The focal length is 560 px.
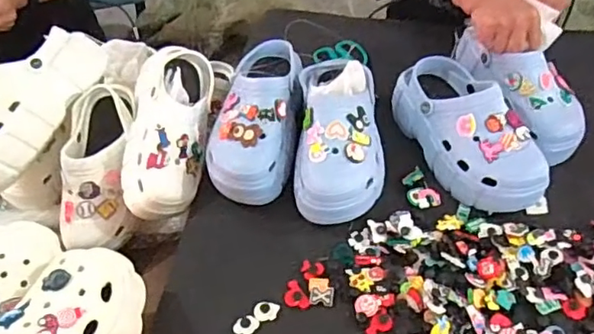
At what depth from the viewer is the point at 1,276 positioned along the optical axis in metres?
0.602

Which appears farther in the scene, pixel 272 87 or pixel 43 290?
pixel 272 87

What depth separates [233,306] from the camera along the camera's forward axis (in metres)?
0.638

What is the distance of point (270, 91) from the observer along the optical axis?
2.366 ft

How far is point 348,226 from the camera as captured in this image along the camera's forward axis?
71.1cm

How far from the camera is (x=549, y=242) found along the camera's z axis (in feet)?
2.210

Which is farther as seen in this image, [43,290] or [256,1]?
[256,1]

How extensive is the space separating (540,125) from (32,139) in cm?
66.2

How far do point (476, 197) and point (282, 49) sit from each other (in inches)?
13.45

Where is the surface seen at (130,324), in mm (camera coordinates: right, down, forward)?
(-173, 164, 580)

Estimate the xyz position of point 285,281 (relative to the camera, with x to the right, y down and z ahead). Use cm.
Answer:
(-1.4, 13.5, 66.1)

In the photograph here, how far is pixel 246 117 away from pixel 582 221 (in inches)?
17.17

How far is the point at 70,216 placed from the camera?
76.4 cm

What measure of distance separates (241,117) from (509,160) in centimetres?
33.4

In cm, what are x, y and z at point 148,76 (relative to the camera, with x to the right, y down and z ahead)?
(-20.9, -12.7, 78.4)

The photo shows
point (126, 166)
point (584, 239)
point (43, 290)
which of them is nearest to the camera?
point (43, 290)

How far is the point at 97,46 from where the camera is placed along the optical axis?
31.74 inches

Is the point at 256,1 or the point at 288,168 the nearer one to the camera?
the point at 288,168

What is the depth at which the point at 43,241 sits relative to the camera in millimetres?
645

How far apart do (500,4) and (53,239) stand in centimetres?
63.1

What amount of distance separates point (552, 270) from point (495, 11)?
1.104ft

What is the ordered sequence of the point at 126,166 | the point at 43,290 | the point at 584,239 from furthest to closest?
the point at 126,166 > the point at 584,239 > the point at 43,290

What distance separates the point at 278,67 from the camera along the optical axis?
0.844m
